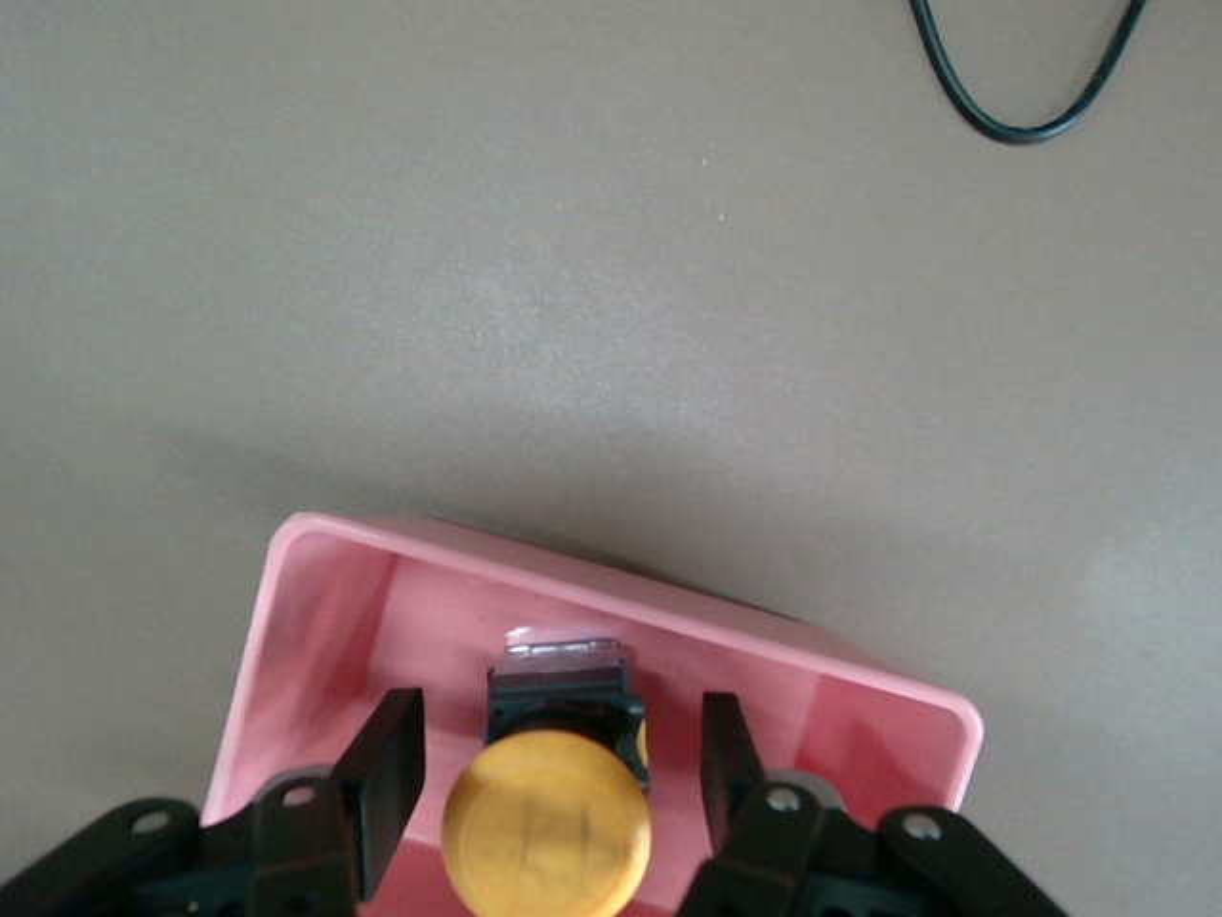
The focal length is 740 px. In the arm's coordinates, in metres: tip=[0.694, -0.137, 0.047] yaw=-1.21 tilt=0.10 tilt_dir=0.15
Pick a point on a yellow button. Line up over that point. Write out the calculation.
Yellow button: at (548, 826)
Going straight down, the gripper lands at: (567, 730)
Gap right in the picture ≈ -0.002 m
Gap up in the picture ≈ -0.005 m
Picture right, in the arm's axes = (cos(yaw), sin(yaw)) = (cos(-1.21), sin(-1.21)) = (0.353, -0.936)
Picture up, in the arm's axes = (-sin(yaw), cos(yaw)) = (0.936, 0.353)
Move = gap right × picture right + gap up × picture up = -0.002 × (0.353, -0.936) + (-0.005) × (0.936, 0.353) = (-0.005, 0.000) m
New position = tip + move = (0.694, -0.137) + (-0.005, 0.000) = (0.689, -0.137) m
Distance to move = √((-0.005)² + 0.000²) = 0.005 m
Lined up already (within 0.02 m)? 0.005 < 0.02, so yes
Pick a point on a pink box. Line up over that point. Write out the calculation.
Pink box: at (323, 631)
Going straight down, the gripper lands at: (567, 730)
Gap right in the picture ≈ -0.055 m
Gap up in the picture ≈ 0.022 m
Picture right, in the arm's axes = (cos(yaw), sin(yaw)) = (cos(-1.21), sin(-1.21)) = (0.353, -0.936)
Picture up, in the arm's axes = (-sin(yaw), cos(yaw)) = (0.936, 0.353)
Move = gap right × picture right + gap up × picture up = -0.055 × (0.353, -0.936) + 0.022 × (0.936, 0.353) = (0.001, 0.059) m
New position = tip + move = (0.694, -0.137) + (0.001, 0.059) = (0.695, -0.078) m
Distance to move = √(0.001² + 0.059²) = 0.059 m
Lined up already (within 0.02 m)? 0.059 ≥ 0.02, so no
